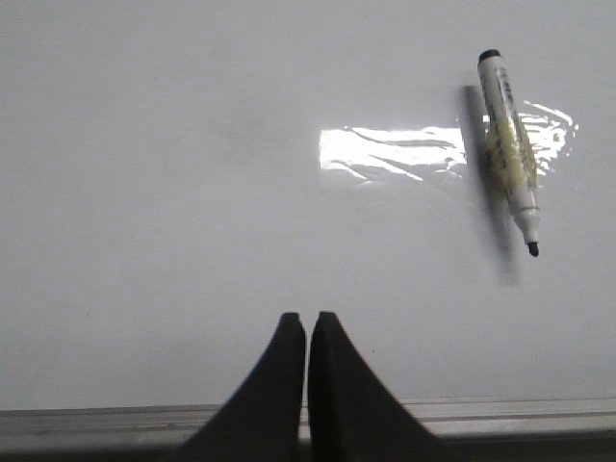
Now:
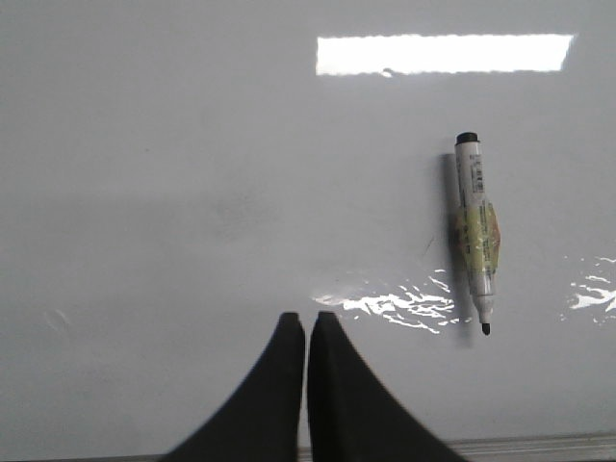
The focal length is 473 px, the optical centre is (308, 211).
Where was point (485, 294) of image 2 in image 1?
[529, 207]
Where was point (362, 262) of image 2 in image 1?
[385, 190]
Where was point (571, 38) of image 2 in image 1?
out of view
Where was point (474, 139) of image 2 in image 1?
[497, 55]
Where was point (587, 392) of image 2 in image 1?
out of view
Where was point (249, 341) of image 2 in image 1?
[259, 272]
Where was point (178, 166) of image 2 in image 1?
[184, 94]
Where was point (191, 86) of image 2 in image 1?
[200, 22]
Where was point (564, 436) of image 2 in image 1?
out of view
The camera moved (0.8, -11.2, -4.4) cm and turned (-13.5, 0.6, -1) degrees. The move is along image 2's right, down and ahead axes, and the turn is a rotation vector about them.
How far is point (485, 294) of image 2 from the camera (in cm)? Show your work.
In image 1: (529, 207)
Lens distortion: small
Without the rotation = (529, 207) rotated by (13.5, -0.6, 1) degrees = (530, 97)
Parallax in y = 97 - 294 = -197 px
Pixels from centre = 97 - 211 = -114 px
Depth = (focal length × move down - pixels from centre × move ahead) / parallax = (473 × (-11.2) - (-114) × (-4.4)) / (-197) = (-5297.6 - 501.6) / (-197) = -5799.2 / (-197) = 29.4 cm
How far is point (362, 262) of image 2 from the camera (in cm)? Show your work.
In image 1: (385, 190)
Lens distortion: small
Without the rotation = (385, 190) rotated by (13.5, -0.6, 1) degrees = (384, 77)
Parallax in y = 77 - 262 = -185 px
Pixels from centre = 77 - 211 = -134 px
Depth = (focal length × move down - pixels from centre × move ahead) / parallax = (473 × (-11.2) - (-134) × (-4.4)) / (-185) = (-5297.6 - 589.6) / (-185) = -5887.2 / (-185) = 31.8 cm
